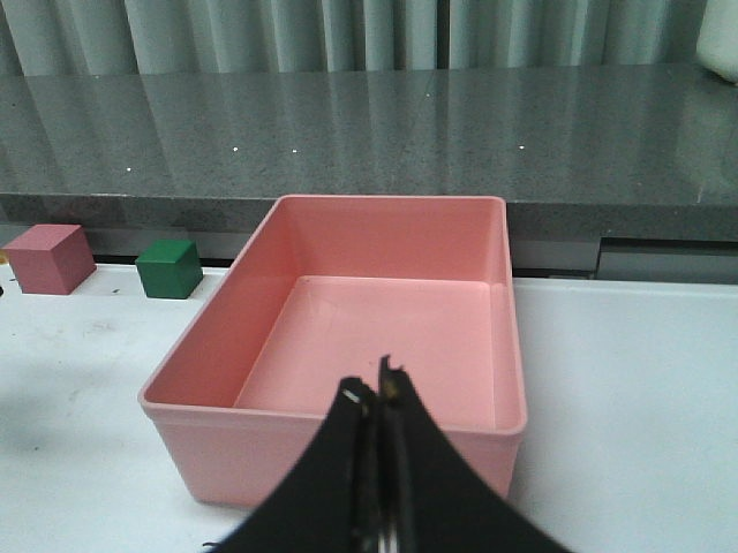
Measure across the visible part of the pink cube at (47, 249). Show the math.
Real size ≈ 9.0 cm
Endpoints: (38, 225), (64, 294)
Size in pixels = √((64 − 38)² + (294 − 225)²) = 74 px
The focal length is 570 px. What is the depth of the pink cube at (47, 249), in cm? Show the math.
Depth = focal length × real size / size in pixels = 570 × 9.0 / 74 = 69.3 cm
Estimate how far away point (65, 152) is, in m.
0.815
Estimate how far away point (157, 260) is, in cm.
62.1
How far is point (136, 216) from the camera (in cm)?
67.7
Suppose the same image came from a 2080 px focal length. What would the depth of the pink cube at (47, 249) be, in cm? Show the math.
Depth = focal length × real size / size in pixels = 2080 × 9.0 / 74 = 253.0 cm
